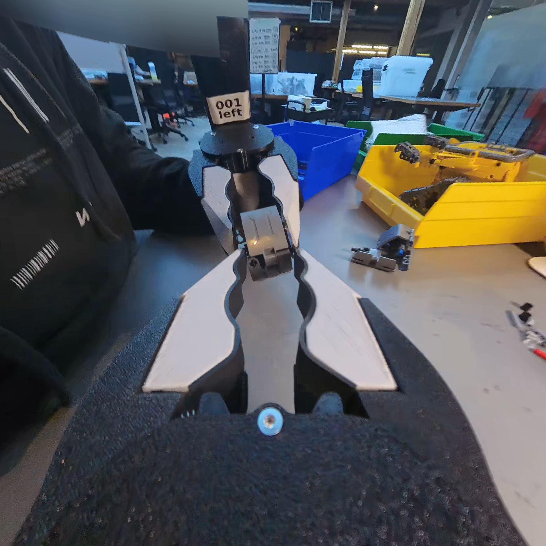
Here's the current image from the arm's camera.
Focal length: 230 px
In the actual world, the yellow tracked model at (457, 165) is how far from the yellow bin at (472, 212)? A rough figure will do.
9 cm

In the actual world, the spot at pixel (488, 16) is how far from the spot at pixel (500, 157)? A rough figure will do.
661 cm

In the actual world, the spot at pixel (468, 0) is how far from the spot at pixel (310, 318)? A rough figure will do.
789 cm

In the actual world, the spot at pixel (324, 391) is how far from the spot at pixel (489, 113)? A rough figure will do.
622 cm

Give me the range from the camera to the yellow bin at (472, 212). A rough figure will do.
31 cm

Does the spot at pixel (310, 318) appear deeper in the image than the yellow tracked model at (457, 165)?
Nope

